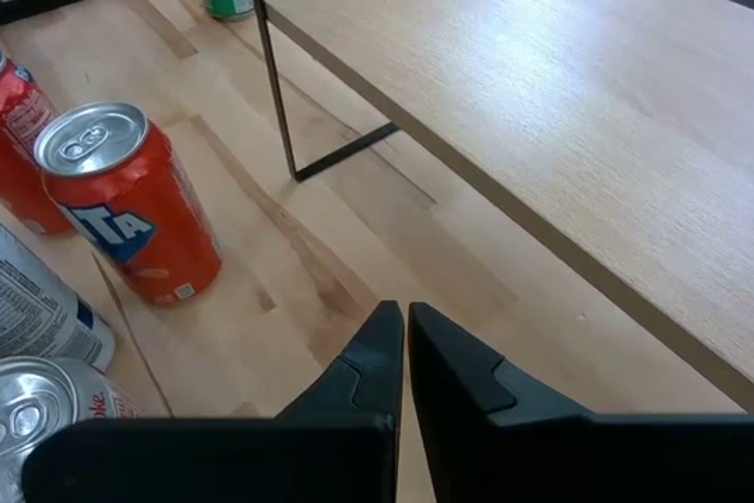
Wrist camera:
<question>How far do I need to slide sideways to line up with the silver can located at (24, 396) (cm)? Format: JSON Use signs: + is right.</question>
<answer>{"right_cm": -12.6}</answer>
<question>Please report the up or down distance, in the wrist camera image, between the gripper's pointing line and the silver can located at (24, 396). Report lengths in cm. Format: JSON Positive means down.</question>
<answer>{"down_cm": 4.3}</answer>
<question>Measured only along the gripper's pointing direction, how far away from the fingertips is the silver can located at (24, 396) (cm)? Format: JSON</question>
<answer>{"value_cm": 2.7}</answer>
